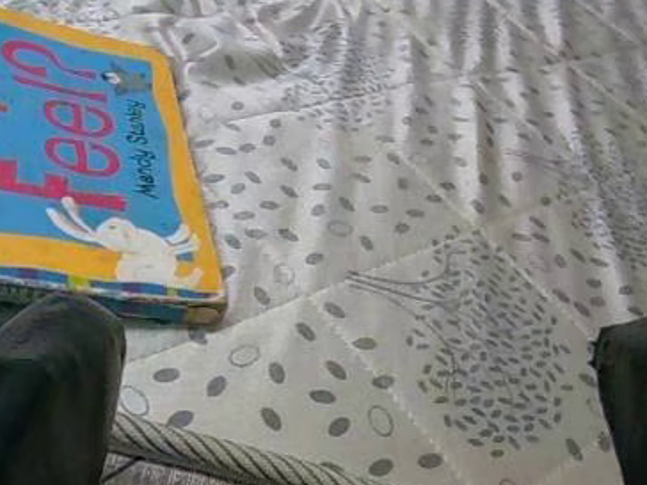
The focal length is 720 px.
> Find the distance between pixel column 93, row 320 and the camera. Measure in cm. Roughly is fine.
The camera is 9 cm from pixel column 93, row 320.
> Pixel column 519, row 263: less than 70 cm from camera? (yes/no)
yes
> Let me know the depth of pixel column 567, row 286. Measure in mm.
It's about 320 mm away.
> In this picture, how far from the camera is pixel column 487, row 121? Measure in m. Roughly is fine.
The depth is 0.40 m.
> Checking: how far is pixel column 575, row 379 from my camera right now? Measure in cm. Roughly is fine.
28 cm from the camera.
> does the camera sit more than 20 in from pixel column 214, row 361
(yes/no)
no
